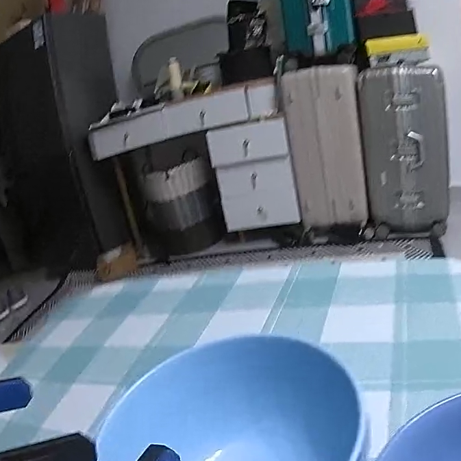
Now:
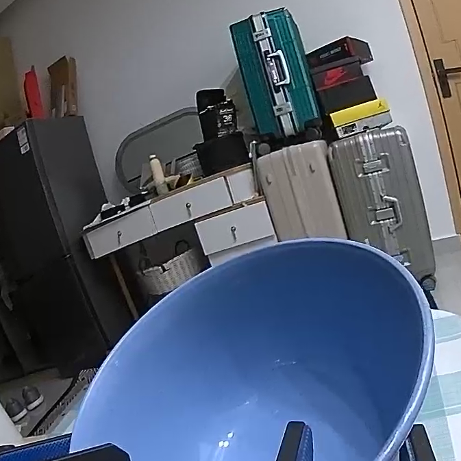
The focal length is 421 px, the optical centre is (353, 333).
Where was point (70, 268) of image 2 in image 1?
[70, 167]
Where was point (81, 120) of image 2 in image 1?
[102, 17]
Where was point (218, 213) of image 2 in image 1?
[233, 125]
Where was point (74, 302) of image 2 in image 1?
[70, 202]
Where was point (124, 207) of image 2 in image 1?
[135, 109]
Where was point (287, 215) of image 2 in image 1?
[304, 136]
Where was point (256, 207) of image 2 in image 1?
[273, 123]
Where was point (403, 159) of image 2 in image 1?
[434, 98]
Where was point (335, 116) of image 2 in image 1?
[371, 44]
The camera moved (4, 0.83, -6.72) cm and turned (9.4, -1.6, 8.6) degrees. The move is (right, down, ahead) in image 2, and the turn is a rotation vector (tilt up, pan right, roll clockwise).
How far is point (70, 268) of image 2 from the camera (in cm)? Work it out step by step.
Match in image 1: (70, 167)
Lens distortion: too large to triangulate
Depth ≈ 201.3 cm
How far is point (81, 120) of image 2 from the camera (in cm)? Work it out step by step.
Match in image 1: (102, 17)
Lens distortion: too large to triangulate
Depth ≈ 212.3 cm
